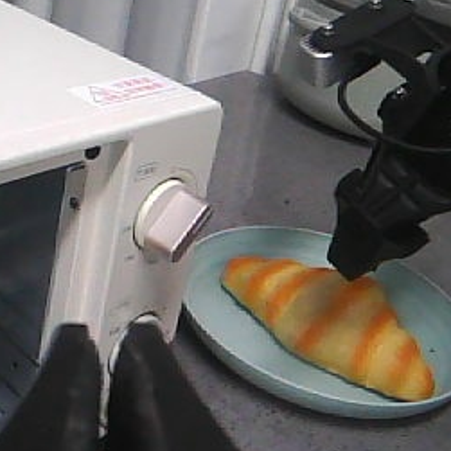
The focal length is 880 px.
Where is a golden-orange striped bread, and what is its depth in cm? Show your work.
Position in the image: (331, 320)
Edge pixels: (224, 267), (422, 357)
Apparent size = sqrt((422 - 224)**2 + (357 - 267)**2) = 217 px
True size ~ 13.9 cm
Distance from the camera = focal length * true size / apparent size = 880 * 13.9 / 217 = 56.4 cm
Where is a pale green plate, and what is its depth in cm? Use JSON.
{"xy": [430, 315], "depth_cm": 61.9}
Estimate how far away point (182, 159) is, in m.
0.393
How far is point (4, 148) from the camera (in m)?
0.325
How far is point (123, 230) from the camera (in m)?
0.381
